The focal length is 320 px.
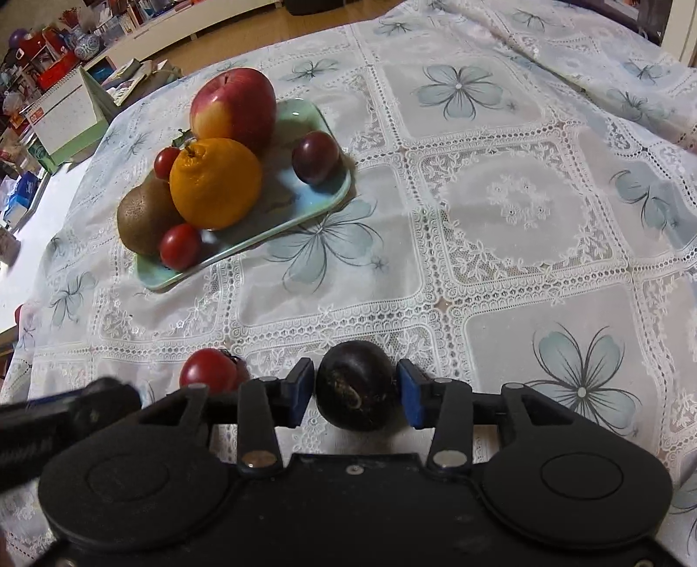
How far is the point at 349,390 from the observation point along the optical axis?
124mm

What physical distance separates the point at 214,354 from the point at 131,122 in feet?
1.770

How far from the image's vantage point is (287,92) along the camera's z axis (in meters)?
0.297

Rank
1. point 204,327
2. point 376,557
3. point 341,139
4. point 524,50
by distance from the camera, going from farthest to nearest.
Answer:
1. point 524,50
2. point 341,139
3. point 204,327
4. point 376,557

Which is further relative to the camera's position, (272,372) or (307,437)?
(272,372)

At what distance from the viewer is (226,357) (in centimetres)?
17.6

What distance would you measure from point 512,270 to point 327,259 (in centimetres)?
11.3

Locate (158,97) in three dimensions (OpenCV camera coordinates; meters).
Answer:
(-0.374, -0.360, 0.444)

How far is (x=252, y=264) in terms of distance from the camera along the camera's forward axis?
8.41 inches

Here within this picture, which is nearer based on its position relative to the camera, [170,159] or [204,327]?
[204,327]

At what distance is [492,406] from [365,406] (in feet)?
0.181

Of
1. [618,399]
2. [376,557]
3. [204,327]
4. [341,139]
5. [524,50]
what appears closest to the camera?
[376,557]

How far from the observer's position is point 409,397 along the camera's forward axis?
0.110 metres

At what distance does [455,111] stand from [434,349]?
7.78 inches

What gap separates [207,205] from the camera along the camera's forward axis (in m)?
0.198

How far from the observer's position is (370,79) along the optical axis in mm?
266

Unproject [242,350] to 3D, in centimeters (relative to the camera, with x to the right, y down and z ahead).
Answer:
(-7.1, 3.8, 19.0)

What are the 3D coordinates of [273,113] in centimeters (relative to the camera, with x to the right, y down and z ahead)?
(-7.0, -14.6, 23.5)

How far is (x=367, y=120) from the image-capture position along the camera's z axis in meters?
0.250

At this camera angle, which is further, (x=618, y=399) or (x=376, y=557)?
(x=618, y=399)

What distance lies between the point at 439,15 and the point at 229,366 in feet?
1.996

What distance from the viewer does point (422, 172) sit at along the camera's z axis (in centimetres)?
21.8

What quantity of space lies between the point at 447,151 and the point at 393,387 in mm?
179
